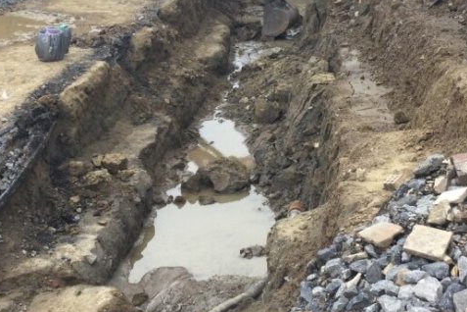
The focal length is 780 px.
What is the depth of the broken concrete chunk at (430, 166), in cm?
596.9
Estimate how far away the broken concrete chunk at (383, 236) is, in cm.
509.8
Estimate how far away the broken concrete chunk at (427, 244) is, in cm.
474.4
